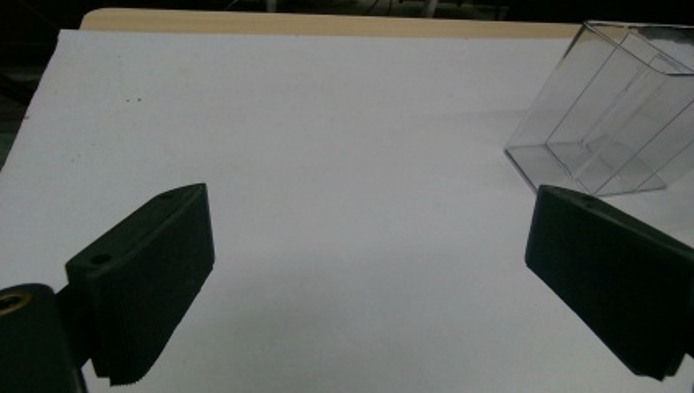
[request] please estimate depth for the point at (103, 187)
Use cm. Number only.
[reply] 20.4
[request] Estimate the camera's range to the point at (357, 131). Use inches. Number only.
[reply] 10.8
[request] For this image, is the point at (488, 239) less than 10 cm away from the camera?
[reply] No.
